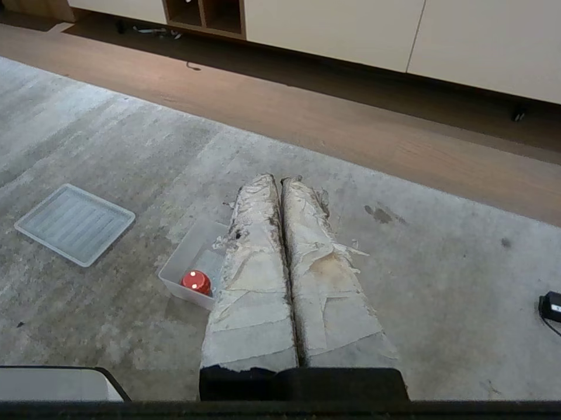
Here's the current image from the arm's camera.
[request] i need the depth for point [464, 42]
A rough figure will do.
[reply] 1097 millimeters
[request] Please estimate how far point [416, 103] lies from point [464, 42]. A rough figure will do.
[reply] 242 millimeters
[request] Is the camera more than 500 millimeters away from point [306, 126]?
[reply] yes
